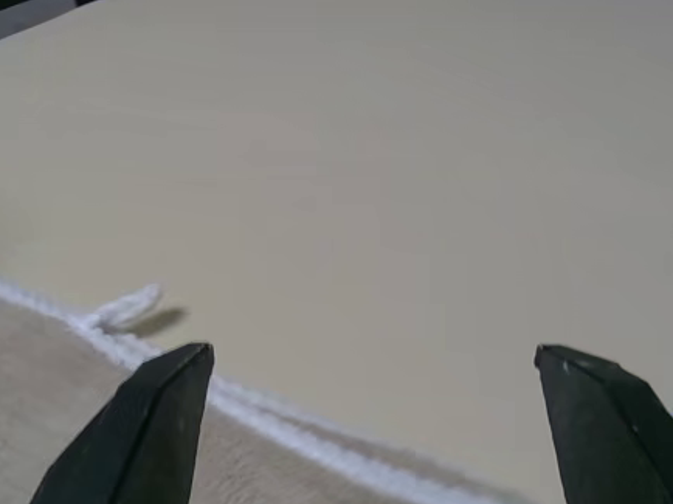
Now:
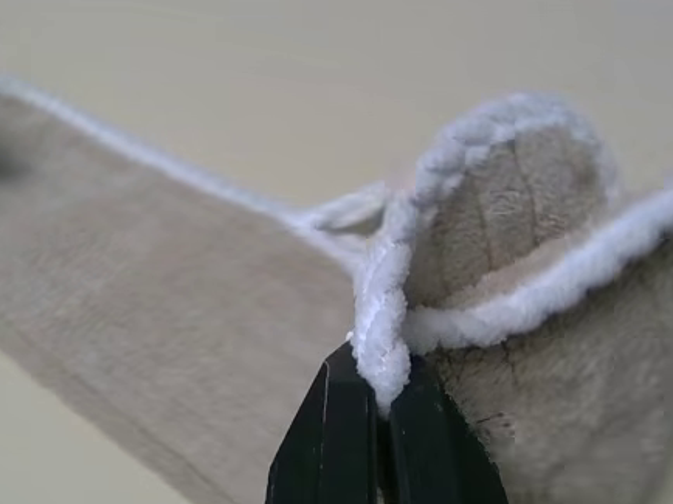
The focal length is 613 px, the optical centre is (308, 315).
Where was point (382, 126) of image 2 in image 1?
[172, 246]
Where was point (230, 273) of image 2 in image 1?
[16, 367]
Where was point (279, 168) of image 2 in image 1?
[80, 281]
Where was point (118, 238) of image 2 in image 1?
out of view
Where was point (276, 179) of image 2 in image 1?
[75, 290]
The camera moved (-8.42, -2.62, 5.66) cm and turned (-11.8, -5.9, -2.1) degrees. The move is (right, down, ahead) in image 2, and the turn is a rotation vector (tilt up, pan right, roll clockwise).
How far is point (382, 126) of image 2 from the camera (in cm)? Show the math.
Match in image 1: (172, 246)
Lens distortion: small
Without the rotation = (172, 246) rotated by (11.8, 5.9, 2.1) degrees = (237, 112)
Shift in x = 237 - 382 = -145 px
Pixels from centre = 237 - 308 = -71 px
Depth = (focal length · move right - pixels from centre · move ahead) / shift = (613 · (-8.42) - (-71) · 5.66) / (-145) = (-5161.46 - (-401.86)) / (-145) = -4759.6 / (-145) = 32.8 cm
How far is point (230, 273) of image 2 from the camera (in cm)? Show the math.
Match in image 1: (16, 367)
Lens distortion: small
Without the rotation = (16, 367) rotated by (11.8, 5.9, 2.1) degrees = (90, 231)
Shift in x = 90 - 230 = -140 px
Pixels from centre = 90 - 308 = -218 px
Depth = (focal length · move right - pixels from centre · move ahead) / shift = (613 · (-8.42) - (-218) · 5.66) / (-140) = (-5161.46 - (-1233.88)) / (-140) = -3927.58 / (-140) = 28.1 cm
